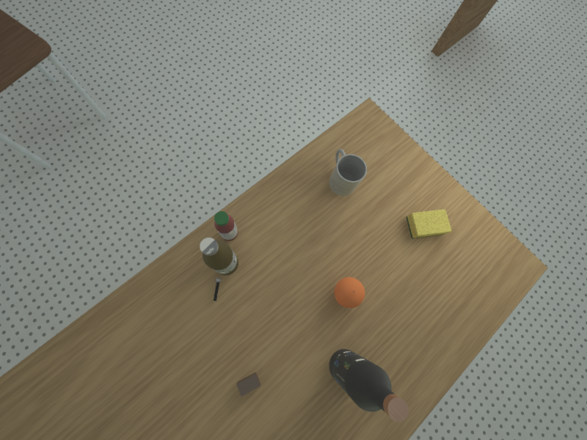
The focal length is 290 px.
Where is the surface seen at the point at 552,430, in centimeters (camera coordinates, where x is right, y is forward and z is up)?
(119.6, 135.3, -97.2)

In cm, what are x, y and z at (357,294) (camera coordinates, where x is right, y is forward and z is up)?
(14.9, 68.0, -17.3)

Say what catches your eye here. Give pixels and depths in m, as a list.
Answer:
- mug (349, 171): 0.829 m
- sponge (428, 224): 0.777 m
- bottle (219, 256): 0.564 m

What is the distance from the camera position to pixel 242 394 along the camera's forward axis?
64.3cm

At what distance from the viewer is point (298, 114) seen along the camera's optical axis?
67.55 inches

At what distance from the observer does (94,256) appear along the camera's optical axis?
1404 mm

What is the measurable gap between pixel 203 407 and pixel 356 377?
1.208 feet

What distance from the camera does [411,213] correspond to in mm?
786

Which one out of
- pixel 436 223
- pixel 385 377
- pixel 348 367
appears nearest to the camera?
pixel 385 377

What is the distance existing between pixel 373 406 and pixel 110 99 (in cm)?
191.9

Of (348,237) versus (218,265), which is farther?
(348,237)

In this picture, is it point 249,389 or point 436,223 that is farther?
point 436,223

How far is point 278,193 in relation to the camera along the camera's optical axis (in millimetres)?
804

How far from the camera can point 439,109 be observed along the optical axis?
180.8cm

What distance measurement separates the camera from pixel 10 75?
1126 millimetres

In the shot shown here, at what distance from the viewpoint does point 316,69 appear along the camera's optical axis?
5.966ft

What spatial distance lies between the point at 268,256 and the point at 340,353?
0.286 meters

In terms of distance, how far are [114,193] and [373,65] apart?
1.704 m
